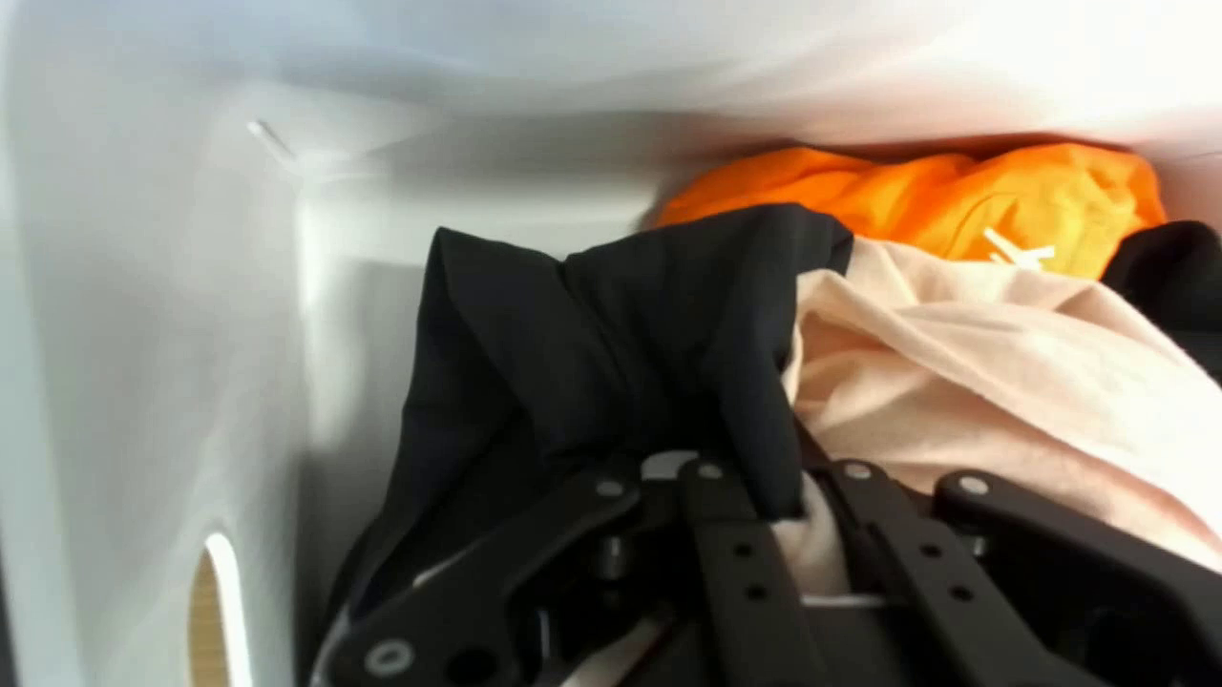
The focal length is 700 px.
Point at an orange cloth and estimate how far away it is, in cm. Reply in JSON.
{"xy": [1063, 197], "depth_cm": 24.4}
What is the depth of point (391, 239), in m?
0.24
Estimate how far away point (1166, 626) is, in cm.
9.5
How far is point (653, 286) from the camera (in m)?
0.15
